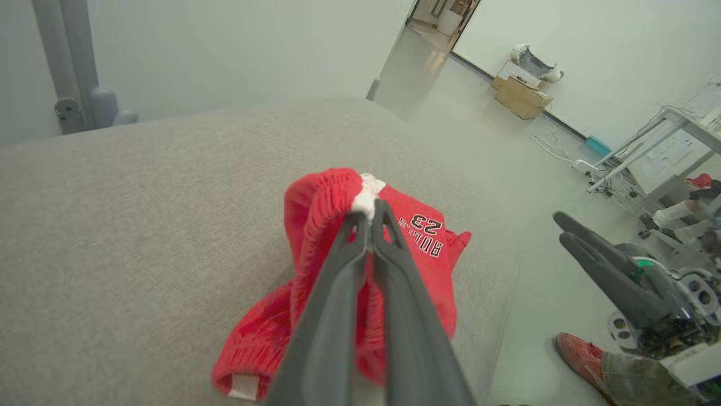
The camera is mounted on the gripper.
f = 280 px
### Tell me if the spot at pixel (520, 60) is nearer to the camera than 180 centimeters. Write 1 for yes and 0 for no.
0

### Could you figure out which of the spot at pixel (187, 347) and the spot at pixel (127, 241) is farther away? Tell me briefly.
Probably the spot at pixel (127, 241).

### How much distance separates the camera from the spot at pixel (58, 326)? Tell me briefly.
Its depth is about 16.5 centimeters.

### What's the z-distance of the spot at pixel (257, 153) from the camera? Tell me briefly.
It's 35.5 centimeters away.

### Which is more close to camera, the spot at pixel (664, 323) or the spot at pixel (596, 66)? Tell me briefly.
The spot at pixel (664, 323), by the look of it.

